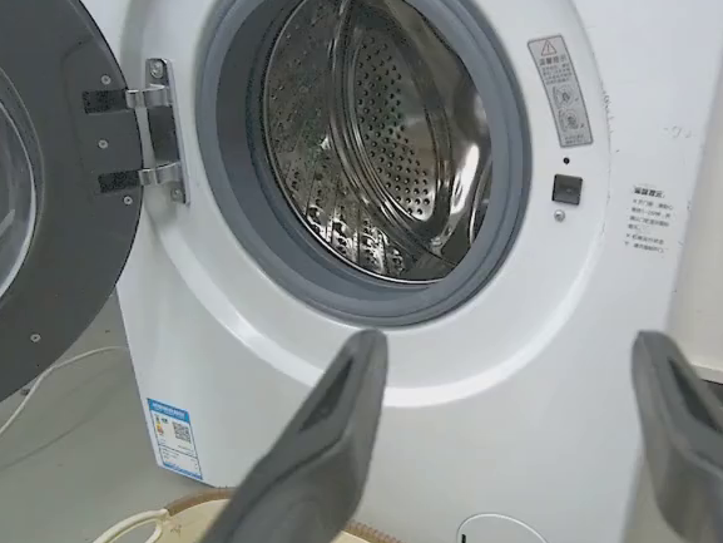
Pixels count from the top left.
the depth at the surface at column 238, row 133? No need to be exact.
665 mm
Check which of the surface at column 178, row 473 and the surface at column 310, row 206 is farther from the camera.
the surface at column 178, row 473
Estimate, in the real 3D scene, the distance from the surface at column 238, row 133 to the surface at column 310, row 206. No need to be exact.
131 mm
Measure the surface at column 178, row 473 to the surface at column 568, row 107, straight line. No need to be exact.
736 mm
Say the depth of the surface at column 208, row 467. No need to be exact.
816 mm
